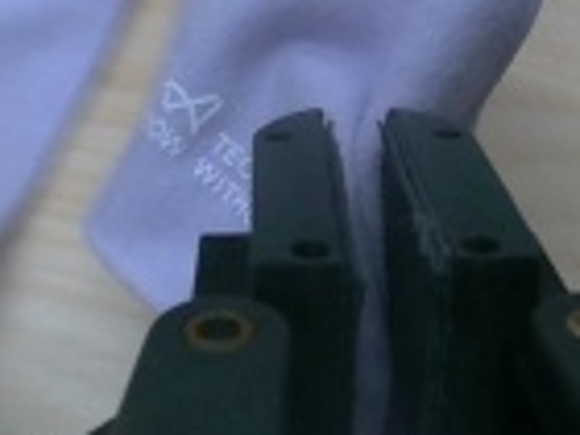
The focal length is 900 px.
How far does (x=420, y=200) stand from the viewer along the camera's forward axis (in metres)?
0.085

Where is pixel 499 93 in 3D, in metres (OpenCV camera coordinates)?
(0.047, -0.028, 0.200)

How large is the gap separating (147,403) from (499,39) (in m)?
0.074

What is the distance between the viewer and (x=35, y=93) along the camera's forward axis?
0.199m

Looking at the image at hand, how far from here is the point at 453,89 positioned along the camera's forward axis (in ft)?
0.381

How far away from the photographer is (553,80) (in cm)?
20.0

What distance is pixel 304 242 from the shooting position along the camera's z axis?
7.9cm

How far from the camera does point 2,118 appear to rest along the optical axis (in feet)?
0.645

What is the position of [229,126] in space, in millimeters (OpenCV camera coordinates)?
(-10, -16, 152)

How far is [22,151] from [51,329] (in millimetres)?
42

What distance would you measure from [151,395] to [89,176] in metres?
0.131

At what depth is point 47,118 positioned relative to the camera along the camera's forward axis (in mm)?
196

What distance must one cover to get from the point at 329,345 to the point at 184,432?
0.021 metres

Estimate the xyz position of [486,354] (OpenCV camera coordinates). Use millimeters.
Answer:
(17, 11, 79)

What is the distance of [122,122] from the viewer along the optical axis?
194mm

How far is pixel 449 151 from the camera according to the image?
93 mm
